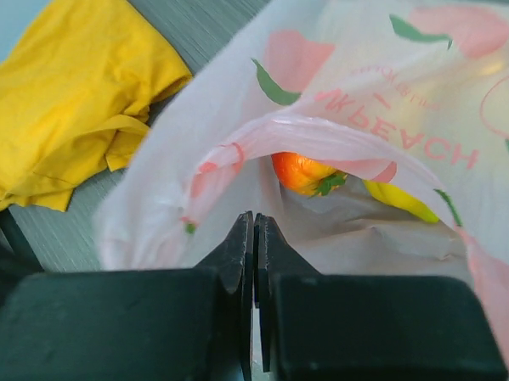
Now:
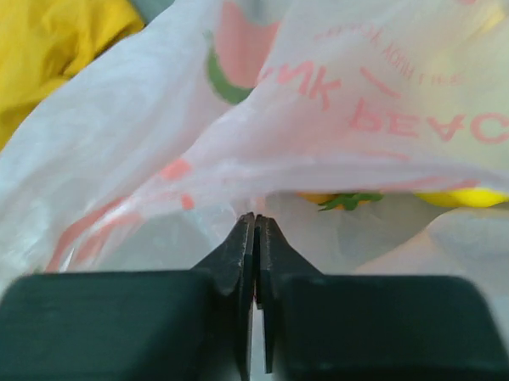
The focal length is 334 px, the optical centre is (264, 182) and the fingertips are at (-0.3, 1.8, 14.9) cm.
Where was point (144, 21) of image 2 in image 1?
[192, 73]
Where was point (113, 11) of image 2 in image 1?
[170, 67]
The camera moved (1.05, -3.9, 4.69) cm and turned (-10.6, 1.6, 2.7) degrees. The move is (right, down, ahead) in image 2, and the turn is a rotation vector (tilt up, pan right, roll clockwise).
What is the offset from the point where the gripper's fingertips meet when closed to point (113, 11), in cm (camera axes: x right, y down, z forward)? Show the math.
In image 1: (170, 67)
Lens distortion: small
Without the rotation = (170, 67) rotated by (10.6, -1.6, -2.7) degrees = (144, -4)
Shift in x = 144 - 113 = 31 px
Pixels from centre = 144 - 264 = -120 px
Depth = (focal length * move right - pixels from centre * move ahead) / shift = (334 * 1.05 - (-120) * 4.69) / 31 = (350.7 - (-562.8)) / 31 = 913.5 / 31 = 29.5 cm
Right of the camera ≈ -13.6 cm
Down from the camera ≈ -15.4 cm
From the fingertips = (right, down, depth) - fingertips = (-13.6, -15.4, 29.5) - (-0.3, 1.8, 14.9) = (-13.3, -17.2, 14.6) cm
Between the fingers? no
